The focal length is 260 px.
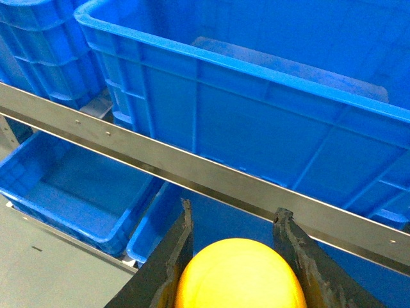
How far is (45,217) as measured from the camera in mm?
732

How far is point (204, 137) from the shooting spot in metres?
0.317

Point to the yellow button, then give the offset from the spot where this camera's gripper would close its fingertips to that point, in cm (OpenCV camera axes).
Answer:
[240, 276], offset (-0.1, 0.9, -3.2)

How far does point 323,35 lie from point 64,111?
1.479 ft

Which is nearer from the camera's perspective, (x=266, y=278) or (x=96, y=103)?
(x=266, y=278)

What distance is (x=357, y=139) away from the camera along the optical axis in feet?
0.762

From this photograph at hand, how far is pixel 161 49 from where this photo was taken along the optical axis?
24.1 centimetres

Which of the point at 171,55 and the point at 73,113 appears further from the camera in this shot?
the point at 73,113

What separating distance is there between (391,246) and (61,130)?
0.525m

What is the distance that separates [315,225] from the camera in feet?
1.149

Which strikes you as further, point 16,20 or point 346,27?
point 346,27

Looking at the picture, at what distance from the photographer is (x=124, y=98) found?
32.5 cm

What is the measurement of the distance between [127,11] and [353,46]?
0.380 meters

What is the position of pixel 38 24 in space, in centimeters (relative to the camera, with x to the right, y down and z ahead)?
(-19.1, -15.2, 28.6)

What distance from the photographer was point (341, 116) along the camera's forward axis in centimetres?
21.7

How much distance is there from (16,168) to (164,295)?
36.70 inches

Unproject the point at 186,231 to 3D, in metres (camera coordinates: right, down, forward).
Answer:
(-0.007, 0.023, 0.082)

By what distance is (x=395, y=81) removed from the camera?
451 millimetres
